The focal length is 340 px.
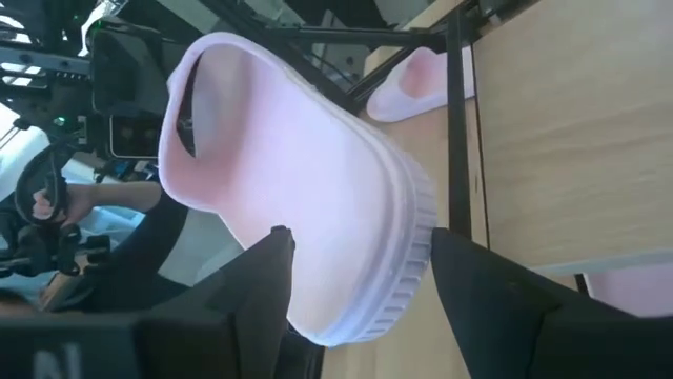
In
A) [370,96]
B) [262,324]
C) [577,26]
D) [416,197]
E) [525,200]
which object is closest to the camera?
[262,324]

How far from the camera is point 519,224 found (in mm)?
173

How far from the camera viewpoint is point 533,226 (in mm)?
167

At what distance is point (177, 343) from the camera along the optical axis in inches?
1.61

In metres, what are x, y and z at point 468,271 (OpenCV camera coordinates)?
(0.033, 0.020, 0.082)

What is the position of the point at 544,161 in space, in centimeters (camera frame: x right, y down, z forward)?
(11.2, -1.5, 18.0)

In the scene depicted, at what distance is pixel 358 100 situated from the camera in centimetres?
72.7

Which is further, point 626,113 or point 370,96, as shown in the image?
point 370,96

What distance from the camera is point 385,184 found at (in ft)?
0.375

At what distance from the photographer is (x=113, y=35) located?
23.4 cm

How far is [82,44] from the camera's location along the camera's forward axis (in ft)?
0.800

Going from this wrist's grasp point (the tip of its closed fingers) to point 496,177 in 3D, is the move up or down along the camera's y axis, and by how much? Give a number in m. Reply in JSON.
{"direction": "up", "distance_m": 0.025}

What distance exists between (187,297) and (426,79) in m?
0.553

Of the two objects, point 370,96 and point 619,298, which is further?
point 370,96

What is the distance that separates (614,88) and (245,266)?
200 millimetres

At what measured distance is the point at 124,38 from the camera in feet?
0.776

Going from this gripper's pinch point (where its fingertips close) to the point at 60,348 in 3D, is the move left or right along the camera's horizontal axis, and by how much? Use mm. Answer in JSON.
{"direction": "left", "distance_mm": 39}

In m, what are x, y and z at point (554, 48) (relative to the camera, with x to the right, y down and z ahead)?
(0.140, -0.089, 0.213)

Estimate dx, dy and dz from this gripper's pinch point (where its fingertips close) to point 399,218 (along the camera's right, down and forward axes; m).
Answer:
(0.011, -0.009, 0.001)

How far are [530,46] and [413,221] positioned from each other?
0.634 ft

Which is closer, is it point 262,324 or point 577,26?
point 262,324

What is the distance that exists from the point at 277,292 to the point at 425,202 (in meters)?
0.060

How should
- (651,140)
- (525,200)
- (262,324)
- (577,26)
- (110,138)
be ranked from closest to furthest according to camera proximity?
(262,324)
(651,140)
(525,200)
(577,26)
(110,138)

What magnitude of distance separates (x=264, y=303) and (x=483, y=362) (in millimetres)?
52

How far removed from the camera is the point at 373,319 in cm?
11.3

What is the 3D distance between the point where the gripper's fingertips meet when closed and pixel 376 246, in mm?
4

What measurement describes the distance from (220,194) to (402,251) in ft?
0.412
